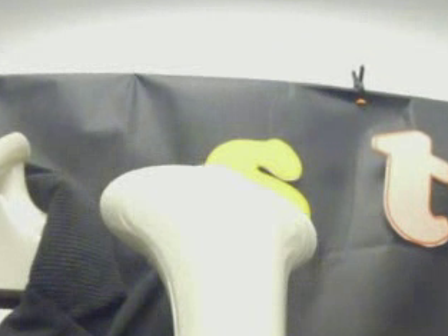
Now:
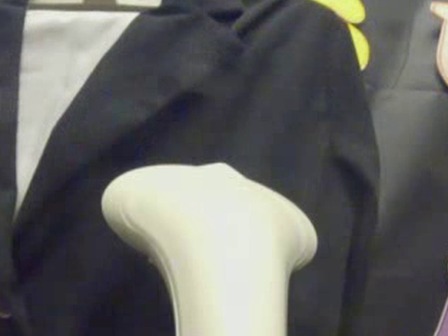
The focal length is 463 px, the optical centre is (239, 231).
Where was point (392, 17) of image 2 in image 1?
[332, 162]
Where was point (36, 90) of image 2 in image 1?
out of view
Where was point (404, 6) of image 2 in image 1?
[343, 145]
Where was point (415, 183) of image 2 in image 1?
out of view
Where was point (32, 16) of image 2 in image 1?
out of view
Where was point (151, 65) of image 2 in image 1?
out of view
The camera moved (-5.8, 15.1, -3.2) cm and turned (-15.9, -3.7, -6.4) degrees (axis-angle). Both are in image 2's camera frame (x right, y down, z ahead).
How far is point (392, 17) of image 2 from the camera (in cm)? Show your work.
Same point in image 1: (332, 162)
Lens distortion: too large to triangulate
Depth by eye: about 86.8 cm
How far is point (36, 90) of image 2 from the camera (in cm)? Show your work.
Same point in image 1: out of view, so can't triangulate
Depth by eye: about 27.1 cm
